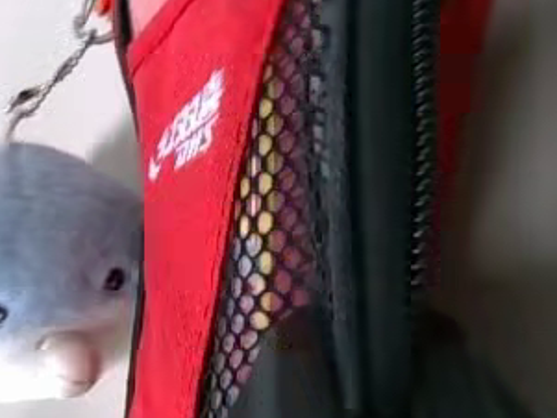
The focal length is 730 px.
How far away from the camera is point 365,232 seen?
7.2 cm

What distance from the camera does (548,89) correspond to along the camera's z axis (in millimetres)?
114

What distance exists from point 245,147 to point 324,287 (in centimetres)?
4.1

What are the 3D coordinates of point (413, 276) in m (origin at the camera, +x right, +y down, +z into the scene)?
(0.013, 0.007, 0.072)

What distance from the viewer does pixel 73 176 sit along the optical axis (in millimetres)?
206

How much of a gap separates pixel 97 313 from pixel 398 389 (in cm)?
14.2

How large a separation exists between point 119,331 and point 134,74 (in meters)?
0.07

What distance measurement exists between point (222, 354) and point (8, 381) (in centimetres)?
11.4

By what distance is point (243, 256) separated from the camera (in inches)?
4.26

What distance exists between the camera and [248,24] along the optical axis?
0.12 meters

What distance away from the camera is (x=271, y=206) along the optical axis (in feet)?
0.34

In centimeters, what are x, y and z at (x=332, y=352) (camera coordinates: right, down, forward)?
(0.5, 1.5, 7.4)

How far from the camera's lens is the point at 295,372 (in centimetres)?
7.0

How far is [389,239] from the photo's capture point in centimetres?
7.1

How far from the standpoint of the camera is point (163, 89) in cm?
15.1

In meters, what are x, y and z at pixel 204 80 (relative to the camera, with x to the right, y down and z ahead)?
(-0.013, -0.023, 0.133)

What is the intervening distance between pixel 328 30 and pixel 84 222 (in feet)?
0.45
